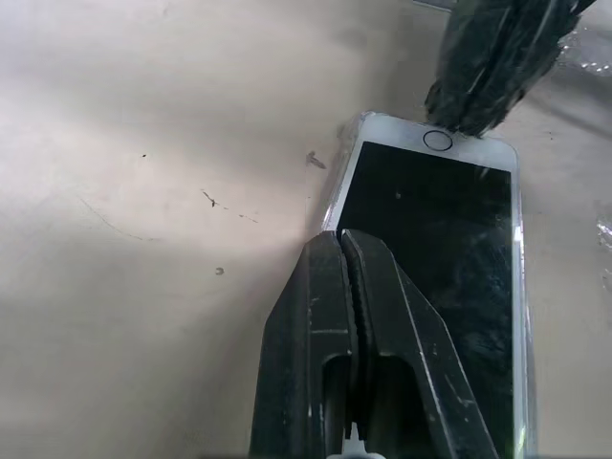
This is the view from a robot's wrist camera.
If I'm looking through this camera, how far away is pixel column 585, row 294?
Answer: ~116 mm.
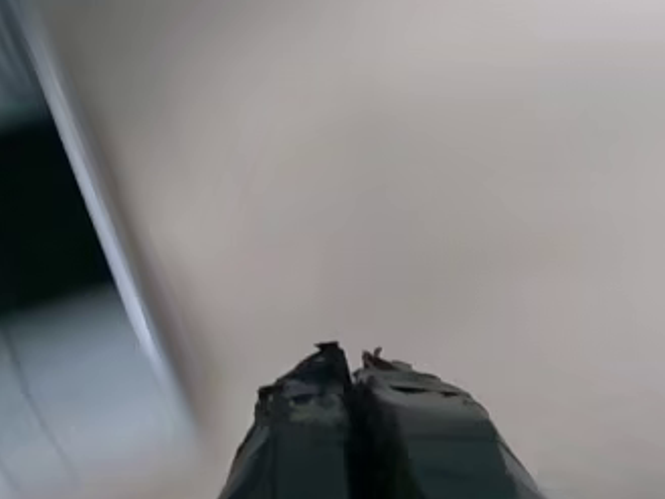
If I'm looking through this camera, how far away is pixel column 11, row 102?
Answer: ~167 mm.
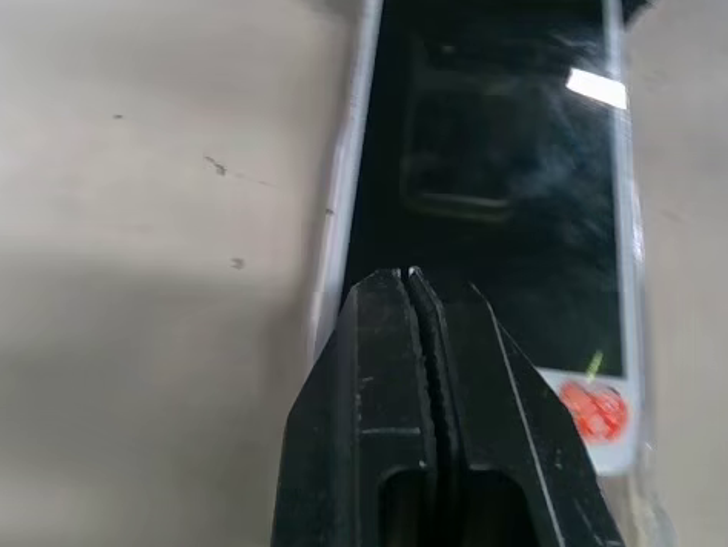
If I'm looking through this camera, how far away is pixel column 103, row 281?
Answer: ~119 mm.
